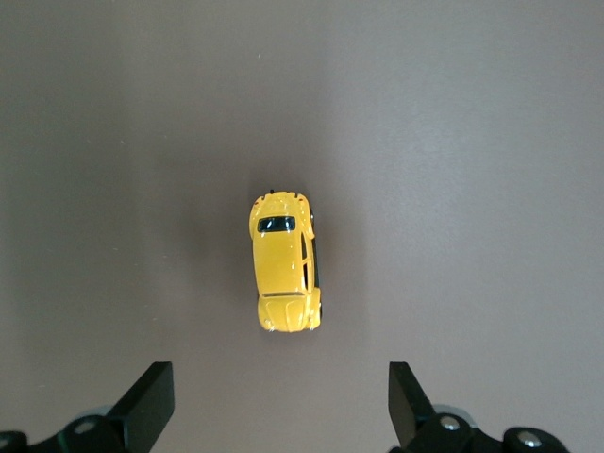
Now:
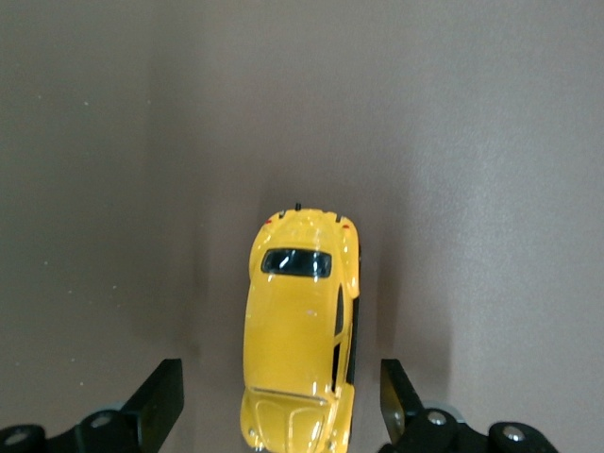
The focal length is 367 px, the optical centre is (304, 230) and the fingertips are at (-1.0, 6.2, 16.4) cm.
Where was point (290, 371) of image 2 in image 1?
[282, 282]
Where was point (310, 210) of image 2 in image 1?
[279, 193]
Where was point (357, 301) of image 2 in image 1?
[313, 240]
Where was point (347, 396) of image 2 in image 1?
[316, 293]
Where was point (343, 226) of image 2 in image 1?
[299, 199]
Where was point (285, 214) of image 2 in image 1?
[265, 197]
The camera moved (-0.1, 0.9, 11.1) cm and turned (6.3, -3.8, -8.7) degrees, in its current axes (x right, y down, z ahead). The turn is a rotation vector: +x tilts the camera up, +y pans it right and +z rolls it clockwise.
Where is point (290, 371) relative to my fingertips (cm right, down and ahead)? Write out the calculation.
Match in image 1: (282, 282)
Lens distortion: small
Without the rotation = (282, 282) rotated by (-6.3, 3.8, 8.7) degrees = (295, 321)
Parallax in y = 321 - 371 = -50 px
Pixels from centre = 321 - 230 = 91 px
Depth = (focal length * move down - pixels from centre * move ahead) / parallax = (367 * 0.9 - 91 * 11.1) / (-50) = (330.3 - 1010.1) / (-50) = -679.8 / (-50) = 13.6 cm
Right of the camera = (x - centre x) * depth / focal length = (290 - 304) * 13.6 / 367 = -0.5 cm
Down from the camera = (y - centre y) * depth / focal length = (371 - 230) * 13.6 / 367 = 5.2 cm
Offset = (right, down, depth) - fingertips = (-0.5, 5.2, 13.6) - (-1.0, 6.2, 16.4) = (0.5, -1.0, -2.8) cm
Between the fingers? maybe
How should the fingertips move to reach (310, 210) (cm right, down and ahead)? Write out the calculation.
Match in image 1: (279, 193)
Lens distortion: small, but the shift is too small to rely on once the turn is undone
Depth ~ 14.8 cm
Right of the camera = (x - centre x) * depth / focal length = (310 - 304) * 14.8 / 367 = 0.2 cm
Down from the camera = (y - centre y) * depth / focal length = (210 - 230) * 14.8 / 367 = -0.8 cm
Offset = (right, down, depth) - fingertips = (0.2, -0.8, 14.8) - (-1.0, 6.2, 16.4) = (1.2, -7.0, -1.6) cm
Between the fingers? no
